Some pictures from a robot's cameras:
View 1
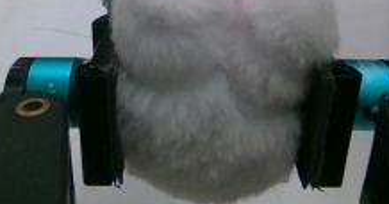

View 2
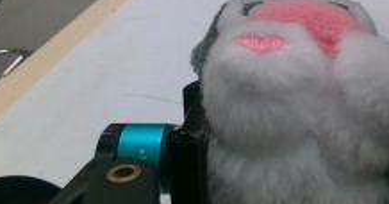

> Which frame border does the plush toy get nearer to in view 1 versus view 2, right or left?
Left.
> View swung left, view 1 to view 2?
Yes.
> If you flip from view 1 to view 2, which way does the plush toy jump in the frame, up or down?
Down.
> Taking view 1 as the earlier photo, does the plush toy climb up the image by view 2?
No.
